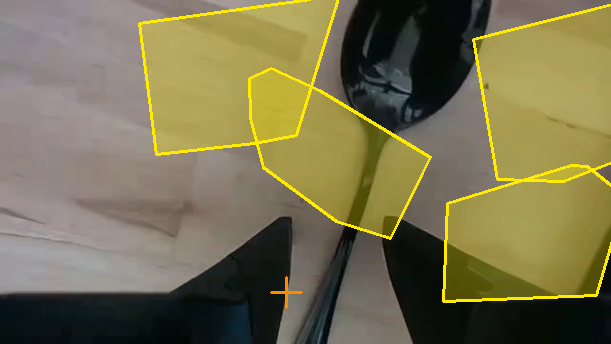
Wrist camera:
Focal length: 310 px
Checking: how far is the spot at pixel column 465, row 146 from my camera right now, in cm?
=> 9.8
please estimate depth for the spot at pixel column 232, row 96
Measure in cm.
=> 9.5
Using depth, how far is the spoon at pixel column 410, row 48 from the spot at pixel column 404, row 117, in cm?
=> 1.9
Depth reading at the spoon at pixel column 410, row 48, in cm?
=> 8.5
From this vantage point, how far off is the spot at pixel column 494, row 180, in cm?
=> 10.0
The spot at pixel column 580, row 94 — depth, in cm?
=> 9.5
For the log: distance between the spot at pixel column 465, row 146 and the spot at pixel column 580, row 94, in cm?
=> 3.8
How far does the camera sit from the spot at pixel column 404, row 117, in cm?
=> 9.0
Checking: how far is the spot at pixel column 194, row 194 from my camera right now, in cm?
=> 10.1
